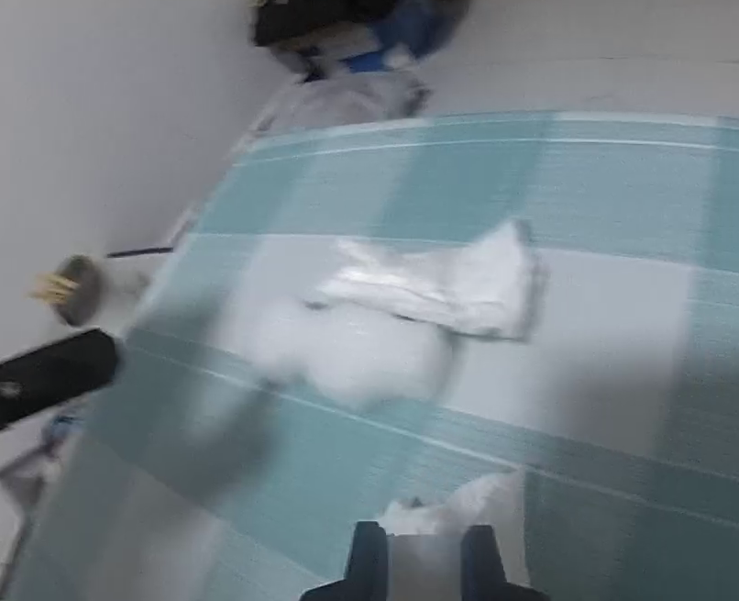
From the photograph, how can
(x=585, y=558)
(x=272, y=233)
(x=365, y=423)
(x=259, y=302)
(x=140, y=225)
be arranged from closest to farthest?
(x=585, y=558), (x=365, y=423), (x=259, y=302), (x=272, y=233), (x=140, y=225)

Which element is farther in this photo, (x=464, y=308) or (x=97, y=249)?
(x=97, y=249)

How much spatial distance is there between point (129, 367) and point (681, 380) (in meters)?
0.281

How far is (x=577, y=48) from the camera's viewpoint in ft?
3.324

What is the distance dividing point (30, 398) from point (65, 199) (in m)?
0.989

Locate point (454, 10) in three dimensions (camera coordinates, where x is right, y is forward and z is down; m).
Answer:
(0.203, 1.358, -0.780)

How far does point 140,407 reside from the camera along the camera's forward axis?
280 mm

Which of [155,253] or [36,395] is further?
[155,253]

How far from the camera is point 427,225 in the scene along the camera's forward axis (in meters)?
0.243

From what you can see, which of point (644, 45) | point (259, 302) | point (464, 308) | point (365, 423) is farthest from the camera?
point (644, 45)

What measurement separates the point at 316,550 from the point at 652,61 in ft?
3.388

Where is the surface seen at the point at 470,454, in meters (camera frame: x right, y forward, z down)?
(0.032, 0.172, 0.048)

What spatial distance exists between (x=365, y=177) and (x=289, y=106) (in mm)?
944

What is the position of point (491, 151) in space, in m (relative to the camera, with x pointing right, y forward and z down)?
(0.054, 0.250, -0.069)

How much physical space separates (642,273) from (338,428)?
0.400ft

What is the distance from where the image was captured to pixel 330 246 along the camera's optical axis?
26.9cm

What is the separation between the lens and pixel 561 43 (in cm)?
104.4

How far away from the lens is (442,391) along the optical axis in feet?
0.628

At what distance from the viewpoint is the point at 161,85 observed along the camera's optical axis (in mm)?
1080

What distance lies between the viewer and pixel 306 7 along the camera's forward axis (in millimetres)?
1056

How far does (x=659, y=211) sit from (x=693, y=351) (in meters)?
0.060

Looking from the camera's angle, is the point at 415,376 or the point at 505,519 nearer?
the point at 505,519

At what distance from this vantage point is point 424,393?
18.9 centimetres
